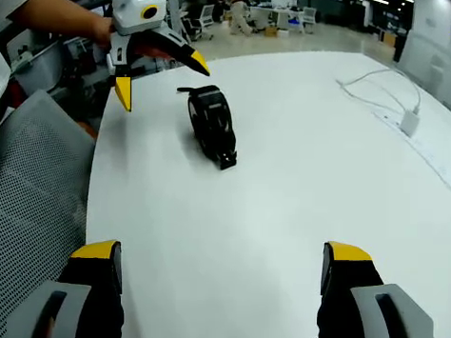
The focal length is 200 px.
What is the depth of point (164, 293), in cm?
14.7
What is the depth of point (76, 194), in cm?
24.7
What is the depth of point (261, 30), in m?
3.596
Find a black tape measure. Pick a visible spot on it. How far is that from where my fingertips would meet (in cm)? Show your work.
Where the fingertips would meet: at (228, 236), depth ~ 12.5 cm
Black tape measure: at (207, 106), depth ~ 24.3 cm
Forward = object depth - fingertip depth = 24.3 - 12.5 = 11.8 cm
Right of the fingertips ~ -2.2 cm
Down from the fingertips ~ -10.8 cm
Total distance = sqrt(forward**2 + right**2 + down**2) = sqrt(11.8**2 + (-2.2)**2 + (-10.8)**2) = 16.1 cm
